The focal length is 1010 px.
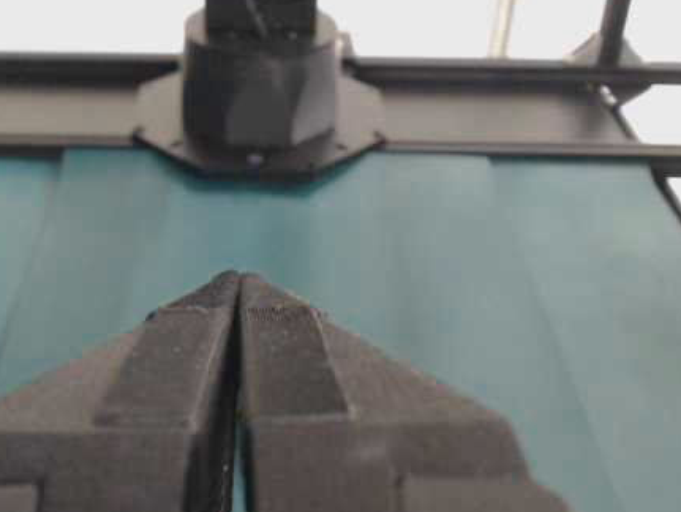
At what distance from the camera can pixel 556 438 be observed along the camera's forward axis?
0.403m

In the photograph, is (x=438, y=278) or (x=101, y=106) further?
(x=101, y=106)

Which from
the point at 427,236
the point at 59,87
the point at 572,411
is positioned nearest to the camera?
the point at 572,411

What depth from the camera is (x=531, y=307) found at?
477 mm

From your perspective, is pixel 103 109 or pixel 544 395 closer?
pixel 544 395

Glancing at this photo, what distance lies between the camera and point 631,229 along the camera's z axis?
0.542 meters

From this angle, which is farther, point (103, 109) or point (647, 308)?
point (103, 109)

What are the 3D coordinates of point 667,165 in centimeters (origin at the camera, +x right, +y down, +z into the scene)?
(19.5, -5.4, 61.7)

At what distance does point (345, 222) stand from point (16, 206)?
0.577 ft

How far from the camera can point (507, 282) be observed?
0.493 metres

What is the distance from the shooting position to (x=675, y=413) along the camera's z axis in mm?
420

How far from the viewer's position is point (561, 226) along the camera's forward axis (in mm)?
541

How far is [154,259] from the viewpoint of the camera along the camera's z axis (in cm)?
49.0

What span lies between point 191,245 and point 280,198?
6.7cm

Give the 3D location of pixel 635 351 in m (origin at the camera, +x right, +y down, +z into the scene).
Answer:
(0.130, 0.042, 0.453)

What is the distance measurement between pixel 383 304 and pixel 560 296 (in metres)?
0.085

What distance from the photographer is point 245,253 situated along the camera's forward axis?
0.501 metres

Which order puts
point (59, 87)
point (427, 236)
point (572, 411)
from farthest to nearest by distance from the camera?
point (59, 87) > point (427, 236) > point (572, 411)

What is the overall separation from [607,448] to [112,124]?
1.190 ft

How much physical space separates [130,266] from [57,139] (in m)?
0.138

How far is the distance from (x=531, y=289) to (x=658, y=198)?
130 mm

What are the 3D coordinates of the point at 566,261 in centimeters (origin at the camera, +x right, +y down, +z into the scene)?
(11.3, 0.3, 51.2)

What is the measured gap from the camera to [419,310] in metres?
0.469
